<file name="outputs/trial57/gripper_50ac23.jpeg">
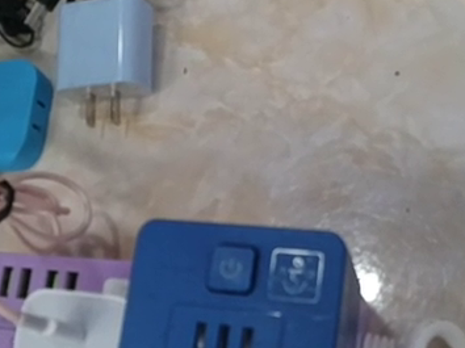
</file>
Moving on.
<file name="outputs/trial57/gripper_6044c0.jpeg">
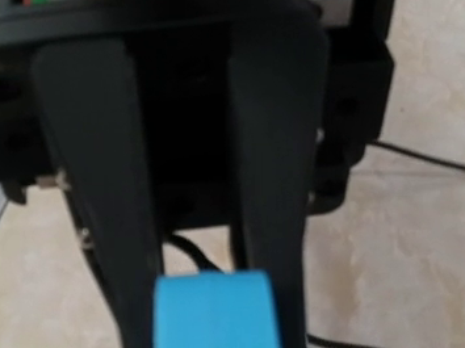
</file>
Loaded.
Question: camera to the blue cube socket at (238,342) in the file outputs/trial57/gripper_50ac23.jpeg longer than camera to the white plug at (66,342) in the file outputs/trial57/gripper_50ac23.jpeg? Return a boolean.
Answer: False

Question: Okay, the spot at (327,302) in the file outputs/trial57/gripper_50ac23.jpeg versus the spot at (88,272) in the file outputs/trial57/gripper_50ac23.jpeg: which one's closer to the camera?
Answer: The spot at (327,302) in the file outputs/trial57/gripper_50ac23.jpeg.

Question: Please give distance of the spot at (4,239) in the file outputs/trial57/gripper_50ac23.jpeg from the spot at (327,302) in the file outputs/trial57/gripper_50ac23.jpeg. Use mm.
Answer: ~195 mm.

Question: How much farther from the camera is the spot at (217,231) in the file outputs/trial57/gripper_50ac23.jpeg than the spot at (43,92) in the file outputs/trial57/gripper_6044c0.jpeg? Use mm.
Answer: 58 mm.

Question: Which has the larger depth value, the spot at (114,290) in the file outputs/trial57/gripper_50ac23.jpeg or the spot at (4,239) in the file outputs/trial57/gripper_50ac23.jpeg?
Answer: The spot at (4,239) in the file outputs/trial57/gripper_50ac23.jpeg.

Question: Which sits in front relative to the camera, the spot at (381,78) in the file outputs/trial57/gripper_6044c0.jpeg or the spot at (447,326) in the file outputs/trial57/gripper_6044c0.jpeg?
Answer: The spot at (381,78) in the file outputs/trial57/gripper_6044c0.jpeg.

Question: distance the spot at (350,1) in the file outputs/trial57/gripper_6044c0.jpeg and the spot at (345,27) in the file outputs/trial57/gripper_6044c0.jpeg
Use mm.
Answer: ~7 mm.

